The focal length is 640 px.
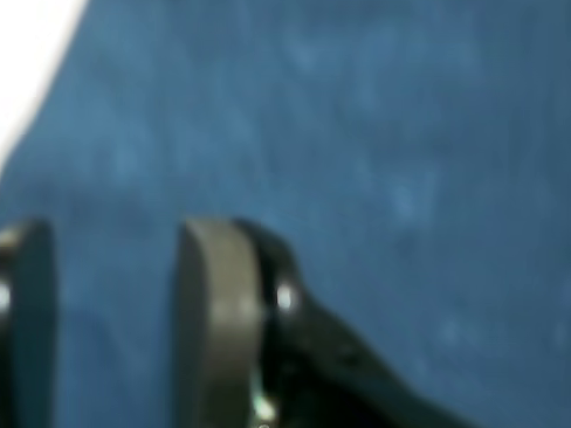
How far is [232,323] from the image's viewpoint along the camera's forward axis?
91 mm

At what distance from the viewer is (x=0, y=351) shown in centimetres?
8.3

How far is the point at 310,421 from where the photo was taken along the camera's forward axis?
0.09 m

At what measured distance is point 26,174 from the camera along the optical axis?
0.412 ft

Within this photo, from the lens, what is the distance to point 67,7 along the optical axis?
143 mm

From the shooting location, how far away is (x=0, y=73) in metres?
0.13

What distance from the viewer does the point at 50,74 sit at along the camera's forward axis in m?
0.14

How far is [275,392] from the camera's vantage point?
9.4 cm
